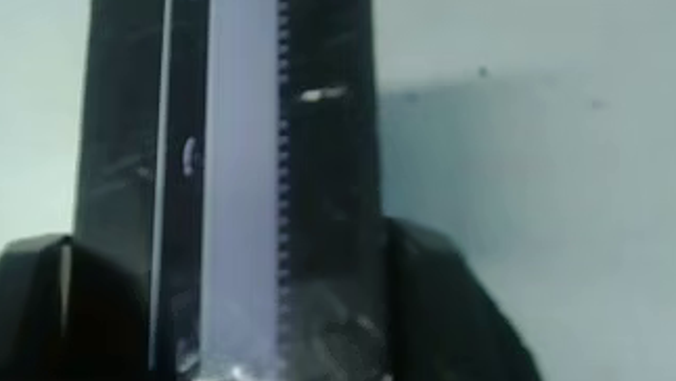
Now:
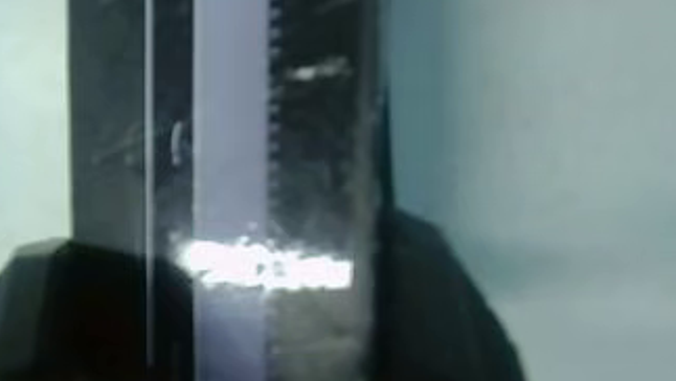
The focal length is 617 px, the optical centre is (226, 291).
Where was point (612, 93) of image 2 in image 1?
[548, 238]
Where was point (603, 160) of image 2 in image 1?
[548, 285]
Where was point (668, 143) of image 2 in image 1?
[594, 273]
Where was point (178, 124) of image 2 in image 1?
moved
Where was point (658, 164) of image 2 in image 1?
[588, 288]
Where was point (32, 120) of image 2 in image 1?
hidden
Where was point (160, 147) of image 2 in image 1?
moved
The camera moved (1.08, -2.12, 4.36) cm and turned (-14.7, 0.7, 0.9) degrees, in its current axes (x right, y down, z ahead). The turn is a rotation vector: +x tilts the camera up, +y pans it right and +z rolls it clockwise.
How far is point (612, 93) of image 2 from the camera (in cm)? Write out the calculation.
In image 1: (548, 238)
Lens distortion: small
Without the rotation = (548, 238) rotated by (14.7, -0.7, -0.9) degrees = (555, 67)
Parallax in x = 555 − 612 = -57 px
Pixels from centre = 555 − 226 = 329 px
Depth = (focal length × move right − pixels from centre × move ahead) / parallax = (617 × 1.08 − 329 × 4.36) / (-57) = (666.36 − 1434.44) / (-57) = -768.08 / (-57) = 13.5 cm
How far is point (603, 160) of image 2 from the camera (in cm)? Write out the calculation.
In image 1: (548, 285)
Lens distortion: small
Without the rotation = (548, 285) rotated by (14.7, -0.7, -0.9) degrees = (549, 118)
Parallax in x = 549 − 603 = -54 px
Pixels from centre = 549 − 226 = 323 px
Depth = (focal length × move right − pixels from centre × move ahead) / parallax = (617 × 1.08 − 323 × 4.36) / (-54) = (666.36 − 1408.28) / (-54) = -741.92 / (-54) = 13.7 cm
